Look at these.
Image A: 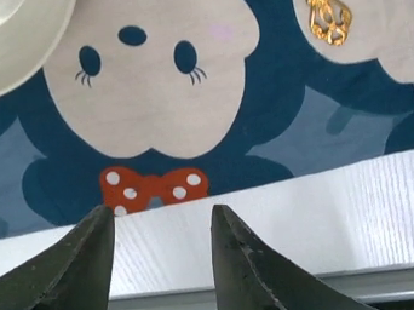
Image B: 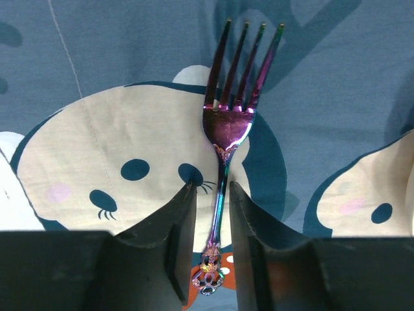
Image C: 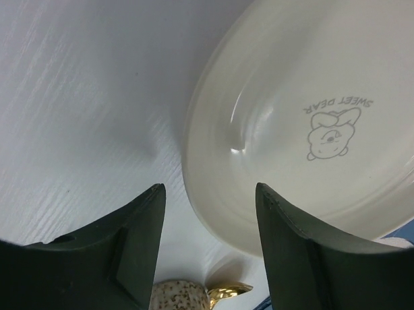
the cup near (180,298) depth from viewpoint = 8.4 inches
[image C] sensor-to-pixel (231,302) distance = 10.3 inches
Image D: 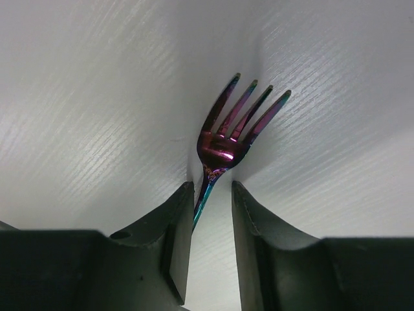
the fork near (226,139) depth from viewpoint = 4.8 inches
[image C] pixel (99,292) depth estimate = 2.6 inches
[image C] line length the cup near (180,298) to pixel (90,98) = 6.7 inches
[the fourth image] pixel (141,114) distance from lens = 4.8 inches
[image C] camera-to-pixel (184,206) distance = 7.2 inches
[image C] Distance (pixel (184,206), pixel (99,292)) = 4.7 inches
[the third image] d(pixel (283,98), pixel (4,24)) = 5.5 inches
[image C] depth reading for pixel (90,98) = 5.3 inches
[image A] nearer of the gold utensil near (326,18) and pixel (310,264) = the gold utensil near (326,18)
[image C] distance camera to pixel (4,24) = 4.5 inches
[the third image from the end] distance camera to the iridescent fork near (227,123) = 4.7 inches
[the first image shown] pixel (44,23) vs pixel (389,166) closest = pixel (44,23)
